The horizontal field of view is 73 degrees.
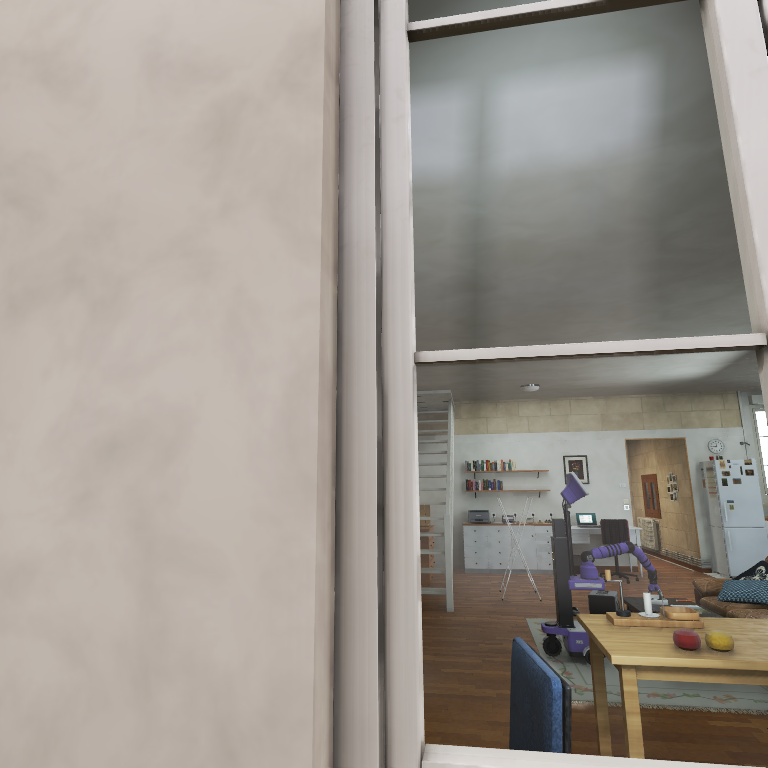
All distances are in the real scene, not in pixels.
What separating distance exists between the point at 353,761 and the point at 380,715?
55mm

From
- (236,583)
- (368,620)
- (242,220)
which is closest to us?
(236,583)

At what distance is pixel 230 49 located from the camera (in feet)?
2.429

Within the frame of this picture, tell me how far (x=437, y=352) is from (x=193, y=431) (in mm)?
331

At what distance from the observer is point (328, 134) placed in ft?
2.345

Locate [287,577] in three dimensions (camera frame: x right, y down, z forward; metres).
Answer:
(-0.107, 0.215, 0.577)

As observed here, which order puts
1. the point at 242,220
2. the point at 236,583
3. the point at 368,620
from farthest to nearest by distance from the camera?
the point at 242,220 > the point at 368,620 > the point at 236,583

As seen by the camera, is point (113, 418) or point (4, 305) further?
point (4, 305)

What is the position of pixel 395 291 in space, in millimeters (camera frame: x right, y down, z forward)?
(16, -130, 731)

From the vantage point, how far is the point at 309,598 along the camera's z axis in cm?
56.8

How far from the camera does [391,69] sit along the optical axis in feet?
2.644

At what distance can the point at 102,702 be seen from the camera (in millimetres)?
584

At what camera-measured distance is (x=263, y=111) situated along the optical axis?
709mm

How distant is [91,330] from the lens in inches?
26.98

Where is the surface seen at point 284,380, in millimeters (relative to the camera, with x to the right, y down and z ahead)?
(-120, -4, 625)

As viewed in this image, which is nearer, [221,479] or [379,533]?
[221,479]

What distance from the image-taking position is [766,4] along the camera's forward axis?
28.46 inches

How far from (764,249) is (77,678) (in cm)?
97.6

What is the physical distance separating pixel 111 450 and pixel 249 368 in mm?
201

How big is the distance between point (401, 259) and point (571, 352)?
0.872 feet

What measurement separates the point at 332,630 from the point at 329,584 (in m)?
0.057

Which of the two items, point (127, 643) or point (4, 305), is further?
point (4, 305)

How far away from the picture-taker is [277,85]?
0.714 metres
